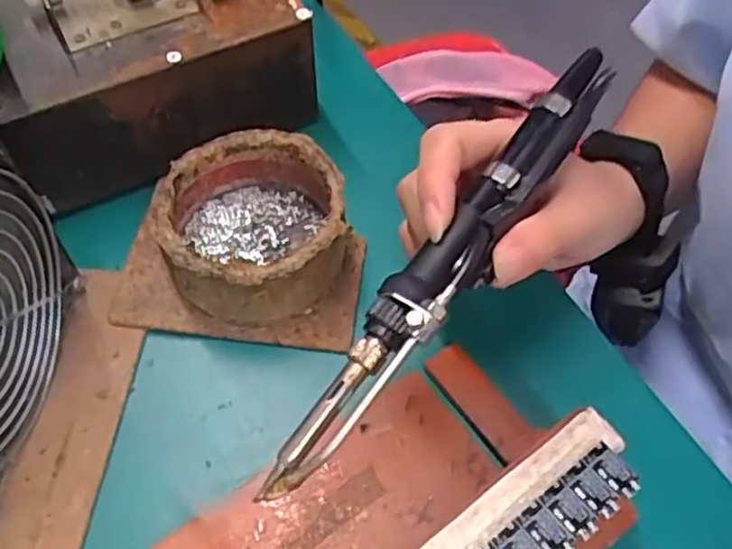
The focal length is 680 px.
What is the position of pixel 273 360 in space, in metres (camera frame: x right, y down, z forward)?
(-0.041, 0.038, 0.302)

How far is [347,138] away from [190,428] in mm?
178

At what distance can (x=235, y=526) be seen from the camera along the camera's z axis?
0.260 meters

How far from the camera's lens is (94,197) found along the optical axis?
34.1cm

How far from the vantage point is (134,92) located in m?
0.305

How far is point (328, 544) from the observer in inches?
10.11

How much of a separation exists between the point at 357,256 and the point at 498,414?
10.0 centimetres

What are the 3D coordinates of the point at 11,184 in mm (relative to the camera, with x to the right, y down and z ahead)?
(-126, -32, 244)

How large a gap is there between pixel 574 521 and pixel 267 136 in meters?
0.207

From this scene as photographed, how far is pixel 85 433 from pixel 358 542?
0.395ft

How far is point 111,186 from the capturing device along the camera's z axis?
1.121 feet

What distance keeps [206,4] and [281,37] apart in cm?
3.9

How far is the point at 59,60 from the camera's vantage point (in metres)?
0.303

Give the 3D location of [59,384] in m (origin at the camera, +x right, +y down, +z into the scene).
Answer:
(-0.131, 0.047, 0.293)

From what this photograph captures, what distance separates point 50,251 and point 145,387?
70 mm

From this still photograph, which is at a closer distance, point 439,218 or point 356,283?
point 439,218

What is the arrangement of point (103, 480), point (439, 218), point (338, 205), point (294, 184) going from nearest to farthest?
point (439, 218) < point (103, 480) < point (338, 205) < point (294, 184)

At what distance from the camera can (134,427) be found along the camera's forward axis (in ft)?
0.938

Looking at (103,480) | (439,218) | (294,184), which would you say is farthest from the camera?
(294,184)

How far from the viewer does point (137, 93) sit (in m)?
0.306

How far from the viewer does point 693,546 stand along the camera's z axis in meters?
0.277

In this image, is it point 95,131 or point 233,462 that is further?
point 95,131

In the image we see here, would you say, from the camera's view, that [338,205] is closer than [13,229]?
No
